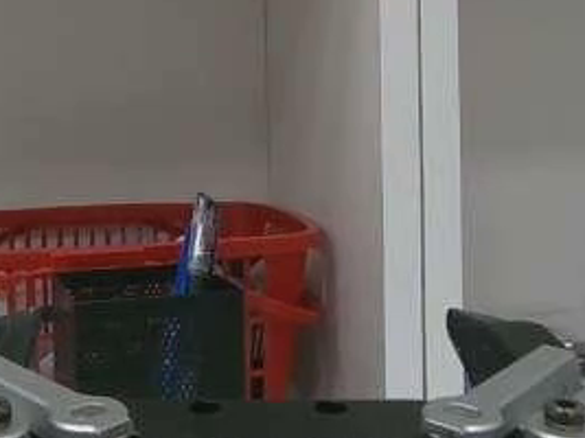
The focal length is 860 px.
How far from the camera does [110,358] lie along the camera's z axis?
1.116 ft

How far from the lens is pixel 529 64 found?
66.1 cm

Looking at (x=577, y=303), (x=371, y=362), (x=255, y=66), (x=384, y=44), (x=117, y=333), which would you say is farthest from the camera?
(x=577, y=303)

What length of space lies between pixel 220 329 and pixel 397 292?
9.1 cm

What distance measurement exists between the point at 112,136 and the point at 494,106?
11.27 inches

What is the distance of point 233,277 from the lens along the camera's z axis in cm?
45.8

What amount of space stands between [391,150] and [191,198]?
25.0 cm

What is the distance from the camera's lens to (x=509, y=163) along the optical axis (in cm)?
66.7

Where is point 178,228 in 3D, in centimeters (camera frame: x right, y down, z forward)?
(-8.1, 0.6, 60.2)

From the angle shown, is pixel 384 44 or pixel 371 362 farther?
pixel 371 362

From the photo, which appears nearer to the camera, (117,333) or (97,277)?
(117,333)

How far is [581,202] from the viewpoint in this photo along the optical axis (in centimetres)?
68.4

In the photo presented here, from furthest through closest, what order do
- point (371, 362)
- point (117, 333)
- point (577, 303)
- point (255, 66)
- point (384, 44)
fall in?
point (577, 303), point (255, 66), point (371, 362), point (384, 44), point (117, 333)

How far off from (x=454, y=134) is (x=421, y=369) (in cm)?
10.9

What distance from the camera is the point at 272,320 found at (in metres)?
0.458

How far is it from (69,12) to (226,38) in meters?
0.113

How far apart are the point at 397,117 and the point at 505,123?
11.53 inches

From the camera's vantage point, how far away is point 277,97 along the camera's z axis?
1.926 ft

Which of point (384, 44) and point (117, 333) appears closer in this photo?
point (117, 333)

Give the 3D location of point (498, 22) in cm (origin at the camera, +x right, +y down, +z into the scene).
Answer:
(15.4, -14.8, 65.0)

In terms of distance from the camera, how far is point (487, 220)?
0.668 meters

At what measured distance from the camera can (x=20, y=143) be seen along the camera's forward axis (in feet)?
1.899

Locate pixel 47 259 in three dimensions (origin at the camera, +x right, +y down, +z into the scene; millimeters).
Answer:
(-119, 20, 408)
